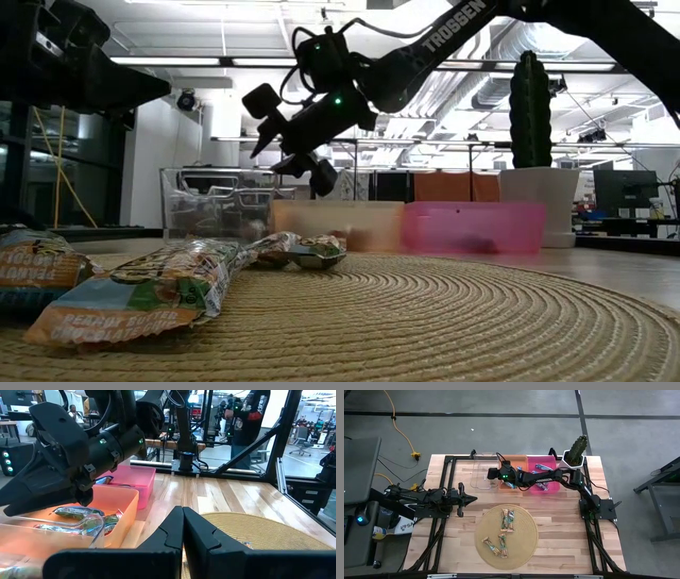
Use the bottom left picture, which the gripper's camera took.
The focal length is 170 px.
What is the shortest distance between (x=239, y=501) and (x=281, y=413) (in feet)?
1.356

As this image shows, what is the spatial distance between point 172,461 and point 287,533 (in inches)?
22.35

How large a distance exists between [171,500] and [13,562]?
1.217ft

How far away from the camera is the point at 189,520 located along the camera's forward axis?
0.271 ft

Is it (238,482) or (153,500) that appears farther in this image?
(238,482)

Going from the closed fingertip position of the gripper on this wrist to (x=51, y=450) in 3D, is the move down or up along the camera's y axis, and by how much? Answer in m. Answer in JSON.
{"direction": "up", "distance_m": 0.061}

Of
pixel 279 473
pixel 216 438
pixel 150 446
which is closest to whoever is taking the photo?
pixel 279 473

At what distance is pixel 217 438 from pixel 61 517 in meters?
2.241

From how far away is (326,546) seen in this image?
1.192 feet

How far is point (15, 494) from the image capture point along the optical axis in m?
0.190

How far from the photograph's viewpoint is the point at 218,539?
6.4cm

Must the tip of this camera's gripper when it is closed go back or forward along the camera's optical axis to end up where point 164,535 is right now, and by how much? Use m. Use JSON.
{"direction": "back", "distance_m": 0.043}

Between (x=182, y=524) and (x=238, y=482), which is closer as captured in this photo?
(x=182, y=524)

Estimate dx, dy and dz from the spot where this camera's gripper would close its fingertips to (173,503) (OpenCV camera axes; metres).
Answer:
(0.003, 0.033, 0.405)

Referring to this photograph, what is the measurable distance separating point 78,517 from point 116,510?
3.51 inches

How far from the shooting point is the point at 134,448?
11.06 inches

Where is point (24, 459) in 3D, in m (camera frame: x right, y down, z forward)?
(-2.501, -0.466, 2.900)

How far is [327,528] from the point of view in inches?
16.88

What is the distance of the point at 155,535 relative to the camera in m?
0.067

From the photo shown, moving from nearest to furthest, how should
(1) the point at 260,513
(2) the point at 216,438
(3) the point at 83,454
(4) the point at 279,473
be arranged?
(3) the point at 83,454 → (1) the point at 260,513 → (4) the point at 279,473 → (2) the point at 216,438

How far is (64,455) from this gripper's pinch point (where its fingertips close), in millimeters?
160

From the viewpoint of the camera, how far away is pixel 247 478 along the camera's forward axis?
754 millimetres

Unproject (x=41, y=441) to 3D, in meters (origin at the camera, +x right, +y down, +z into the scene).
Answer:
(-0.150, -0.052, 0.197)

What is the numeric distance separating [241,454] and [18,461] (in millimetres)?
3533

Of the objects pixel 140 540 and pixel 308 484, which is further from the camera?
pixel 308 484

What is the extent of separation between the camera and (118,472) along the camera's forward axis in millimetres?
623

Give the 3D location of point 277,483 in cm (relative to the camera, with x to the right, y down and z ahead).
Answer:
(43.9, -0.9, 68.1)
